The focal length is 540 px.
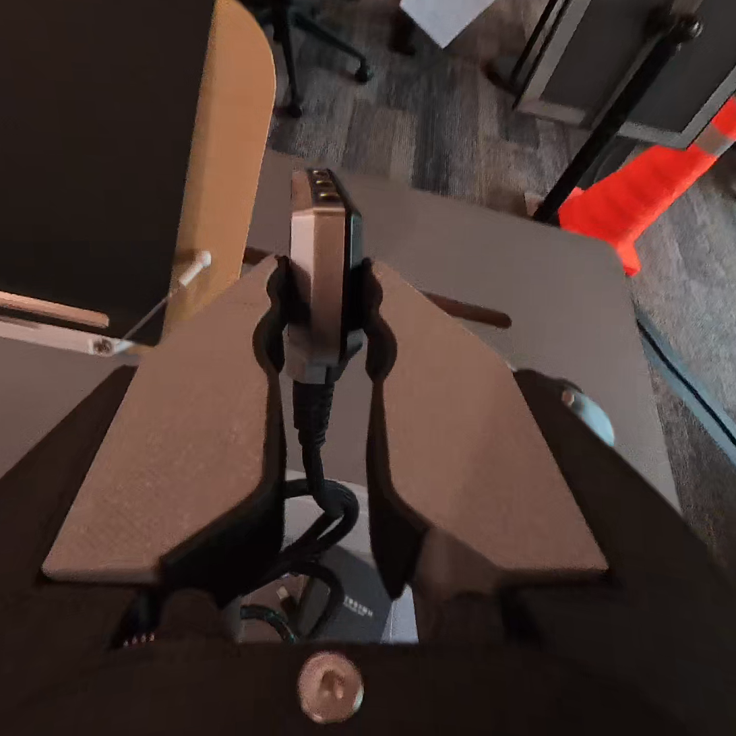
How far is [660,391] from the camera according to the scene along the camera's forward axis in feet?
5.386

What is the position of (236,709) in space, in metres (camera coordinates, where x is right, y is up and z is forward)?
(-0.012, -0.030, 0.051)

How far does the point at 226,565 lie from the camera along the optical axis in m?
0.071

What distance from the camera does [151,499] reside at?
0.072 metres

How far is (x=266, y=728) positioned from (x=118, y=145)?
32.3 centimetres

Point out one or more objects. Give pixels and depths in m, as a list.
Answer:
- orange cone (661, 178): 1.614 m

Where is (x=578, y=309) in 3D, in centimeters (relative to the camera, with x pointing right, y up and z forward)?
(23.1, 7.1, 61.9)

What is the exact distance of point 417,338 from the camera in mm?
104

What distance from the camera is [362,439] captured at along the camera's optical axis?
470 millimetres

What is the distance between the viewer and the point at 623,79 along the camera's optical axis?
2.168ft

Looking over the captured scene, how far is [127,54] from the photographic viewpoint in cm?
27.5

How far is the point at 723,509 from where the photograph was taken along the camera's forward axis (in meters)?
1.504

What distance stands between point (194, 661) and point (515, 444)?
52 millimetres
